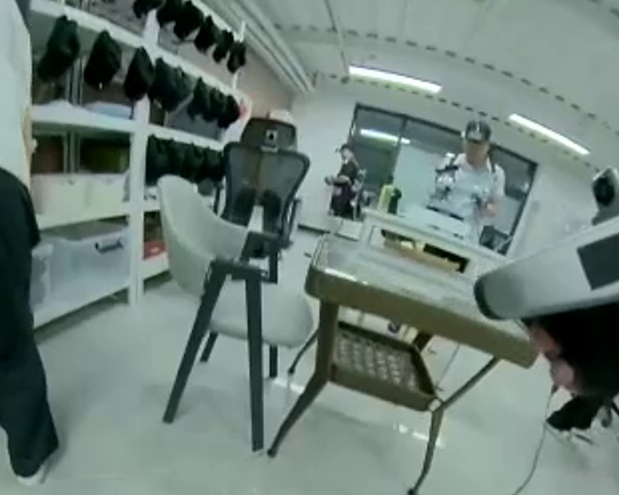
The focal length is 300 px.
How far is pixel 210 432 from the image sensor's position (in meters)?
0.833

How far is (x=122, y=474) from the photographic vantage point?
1.838ft

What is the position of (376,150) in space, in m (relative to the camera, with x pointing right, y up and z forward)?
(1.068, 1.530, 5.070)

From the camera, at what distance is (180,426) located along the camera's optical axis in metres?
0.812

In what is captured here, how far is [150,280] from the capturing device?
6.191ft

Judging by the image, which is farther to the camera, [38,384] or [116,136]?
[116,136]

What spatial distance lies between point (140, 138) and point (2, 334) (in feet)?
4.131

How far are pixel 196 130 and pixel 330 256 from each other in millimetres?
1567

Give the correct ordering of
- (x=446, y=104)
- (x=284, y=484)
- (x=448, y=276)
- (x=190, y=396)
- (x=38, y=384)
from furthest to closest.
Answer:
1. (x=446, y=104)
2. (x=448, y=276)
3. (x=190, y=396)
4. (x=284, y=484)
5. (x=38, y=384)

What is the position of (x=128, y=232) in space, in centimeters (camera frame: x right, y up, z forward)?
(-89.8, 12.2, 138.4)

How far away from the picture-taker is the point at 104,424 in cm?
69.8

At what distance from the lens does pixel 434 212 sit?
1.622 metres

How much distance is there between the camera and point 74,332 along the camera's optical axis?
3.614 feet

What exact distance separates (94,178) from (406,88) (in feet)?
15.590

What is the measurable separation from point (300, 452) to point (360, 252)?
28.21 inches

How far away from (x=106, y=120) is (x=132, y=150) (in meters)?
0.223

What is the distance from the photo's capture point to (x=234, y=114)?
83.17 inches

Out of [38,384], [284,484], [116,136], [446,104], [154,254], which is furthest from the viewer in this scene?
[446,104]

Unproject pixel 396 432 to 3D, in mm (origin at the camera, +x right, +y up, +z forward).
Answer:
(409, -738, 1140)

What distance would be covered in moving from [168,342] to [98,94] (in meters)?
1.268

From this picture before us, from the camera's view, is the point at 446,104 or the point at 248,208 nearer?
the point at 248,208

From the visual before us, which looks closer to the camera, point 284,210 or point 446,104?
point 284,210

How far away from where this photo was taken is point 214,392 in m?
1.036
